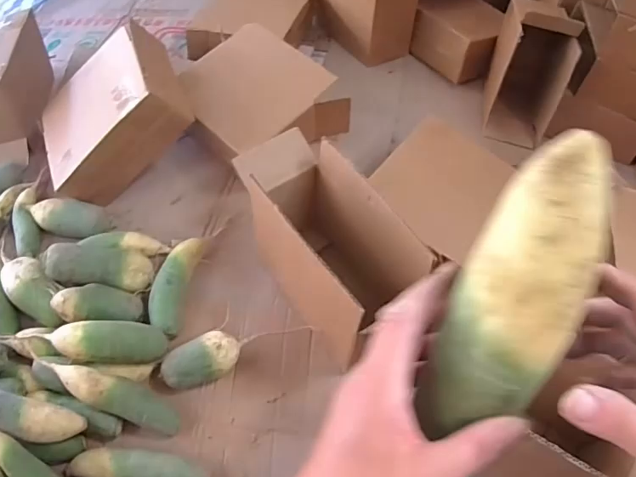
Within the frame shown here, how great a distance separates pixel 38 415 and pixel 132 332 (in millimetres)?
191

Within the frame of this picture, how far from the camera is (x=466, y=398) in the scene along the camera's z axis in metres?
0.235

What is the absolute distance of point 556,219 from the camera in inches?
8.09

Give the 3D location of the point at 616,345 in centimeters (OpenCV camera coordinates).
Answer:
(17.2, 5.8, 26.3)

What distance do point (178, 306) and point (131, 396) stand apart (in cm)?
17.9

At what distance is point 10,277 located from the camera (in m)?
0.778

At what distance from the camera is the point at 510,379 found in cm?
22.8

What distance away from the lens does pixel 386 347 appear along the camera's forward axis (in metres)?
0.240

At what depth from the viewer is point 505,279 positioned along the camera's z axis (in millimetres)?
219

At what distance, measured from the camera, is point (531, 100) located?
47.36 inches

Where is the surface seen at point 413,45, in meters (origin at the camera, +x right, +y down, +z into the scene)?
(0.231, -0.501, 1.266)

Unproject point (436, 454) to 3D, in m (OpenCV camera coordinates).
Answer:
(0.055, 0.100, 0.224)

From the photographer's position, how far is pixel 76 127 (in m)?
0.875

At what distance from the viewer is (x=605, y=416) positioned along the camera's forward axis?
0.194 meters
